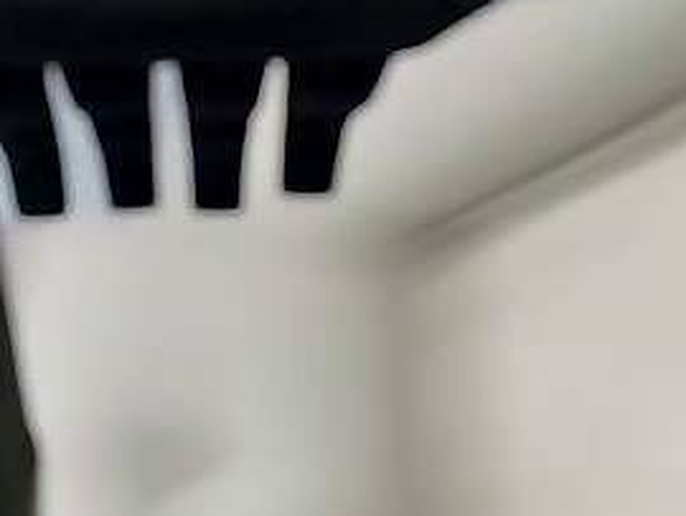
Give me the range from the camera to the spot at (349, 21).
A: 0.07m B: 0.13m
A
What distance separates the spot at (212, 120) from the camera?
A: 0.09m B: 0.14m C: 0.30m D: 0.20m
A
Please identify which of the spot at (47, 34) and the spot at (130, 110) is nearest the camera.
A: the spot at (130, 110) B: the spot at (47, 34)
B
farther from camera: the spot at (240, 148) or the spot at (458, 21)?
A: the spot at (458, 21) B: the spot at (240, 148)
B
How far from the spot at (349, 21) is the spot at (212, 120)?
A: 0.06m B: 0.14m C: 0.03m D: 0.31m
C
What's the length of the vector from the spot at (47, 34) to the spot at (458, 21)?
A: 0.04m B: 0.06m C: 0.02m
A
